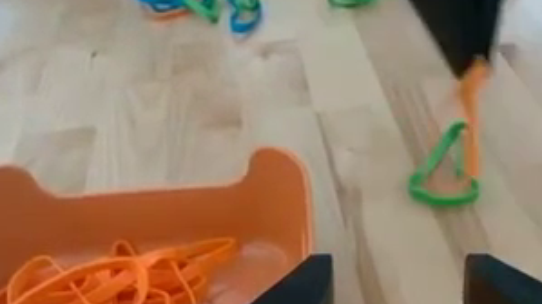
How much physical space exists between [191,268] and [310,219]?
7.3 cm

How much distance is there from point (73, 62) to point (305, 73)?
0.573ft

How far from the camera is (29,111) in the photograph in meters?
0.41

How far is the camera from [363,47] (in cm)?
43.2

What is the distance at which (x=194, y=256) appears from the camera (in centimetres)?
28.2

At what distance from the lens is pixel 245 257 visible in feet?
0.94

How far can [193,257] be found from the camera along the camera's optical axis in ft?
0.92

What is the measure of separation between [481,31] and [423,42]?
0.20 metres

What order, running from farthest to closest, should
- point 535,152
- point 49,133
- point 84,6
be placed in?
point 84,6
point 49,133
point 535,152

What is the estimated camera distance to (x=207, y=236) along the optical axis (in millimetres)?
290

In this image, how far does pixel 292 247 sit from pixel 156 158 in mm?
124

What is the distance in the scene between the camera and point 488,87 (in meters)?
0.38

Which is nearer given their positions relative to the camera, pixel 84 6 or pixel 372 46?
pixel 372 46

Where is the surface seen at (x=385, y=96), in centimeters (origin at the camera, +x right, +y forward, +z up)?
(7.6, 38.3, 3.6)

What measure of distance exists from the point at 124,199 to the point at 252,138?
105 millimetres

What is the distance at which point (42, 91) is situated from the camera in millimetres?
432

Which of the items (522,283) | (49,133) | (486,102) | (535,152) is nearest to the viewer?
(522,283)

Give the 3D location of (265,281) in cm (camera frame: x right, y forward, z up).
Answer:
(-0.2, 27.4, -6.1)

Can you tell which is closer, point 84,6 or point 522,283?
point 522,283

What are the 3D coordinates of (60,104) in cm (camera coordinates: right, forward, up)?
(-13.9, 41.8, 3.1)

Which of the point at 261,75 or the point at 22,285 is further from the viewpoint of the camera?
the point at 261,75

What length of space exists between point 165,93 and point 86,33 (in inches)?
4.72

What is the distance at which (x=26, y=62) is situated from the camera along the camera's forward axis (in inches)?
18.33
